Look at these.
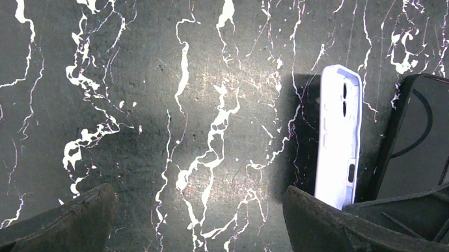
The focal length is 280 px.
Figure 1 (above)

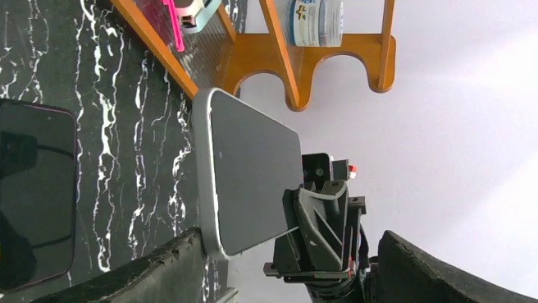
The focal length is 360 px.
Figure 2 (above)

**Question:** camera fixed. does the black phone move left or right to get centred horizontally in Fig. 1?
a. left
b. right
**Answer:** a

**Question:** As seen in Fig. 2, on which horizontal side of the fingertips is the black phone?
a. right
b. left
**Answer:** b

